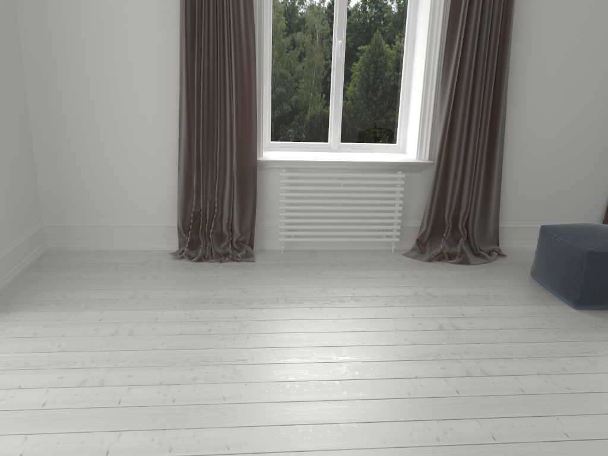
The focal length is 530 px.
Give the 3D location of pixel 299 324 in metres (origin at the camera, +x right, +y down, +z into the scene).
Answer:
(-0.02, 0.51, 2.76)

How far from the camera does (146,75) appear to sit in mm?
3468

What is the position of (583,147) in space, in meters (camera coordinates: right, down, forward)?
(2.07, -0.60, 3.90)

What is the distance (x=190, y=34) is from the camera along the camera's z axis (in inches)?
131

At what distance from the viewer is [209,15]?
10.8ft

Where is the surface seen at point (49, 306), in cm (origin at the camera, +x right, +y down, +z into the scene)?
(-139, 43, 288)

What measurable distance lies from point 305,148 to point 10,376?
8.29ft

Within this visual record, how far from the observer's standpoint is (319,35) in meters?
3.83

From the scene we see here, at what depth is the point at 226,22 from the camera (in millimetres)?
3286

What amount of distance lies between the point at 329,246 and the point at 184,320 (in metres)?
1.45

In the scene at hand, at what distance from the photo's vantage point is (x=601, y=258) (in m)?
2.94

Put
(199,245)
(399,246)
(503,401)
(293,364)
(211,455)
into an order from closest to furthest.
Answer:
(211,455), (503,401), (293,364), (199,245), (399,246)

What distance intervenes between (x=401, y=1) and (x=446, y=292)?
2.13 m

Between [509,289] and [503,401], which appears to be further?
[509,289]

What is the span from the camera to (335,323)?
2.79 metres

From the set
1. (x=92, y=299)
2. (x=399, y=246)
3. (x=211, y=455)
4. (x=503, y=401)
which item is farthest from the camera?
(x=399, y=246)

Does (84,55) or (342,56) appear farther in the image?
(342,56)

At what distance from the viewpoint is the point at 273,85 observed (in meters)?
3.91

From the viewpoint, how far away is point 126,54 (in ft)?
11.2

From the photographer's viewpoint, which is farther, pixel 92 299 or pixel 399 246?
pixel 399 246

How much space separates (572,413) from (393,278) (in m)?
1.46

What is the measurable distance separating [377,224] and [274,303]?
1.24m

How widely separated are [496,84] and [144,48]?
93.0 inches
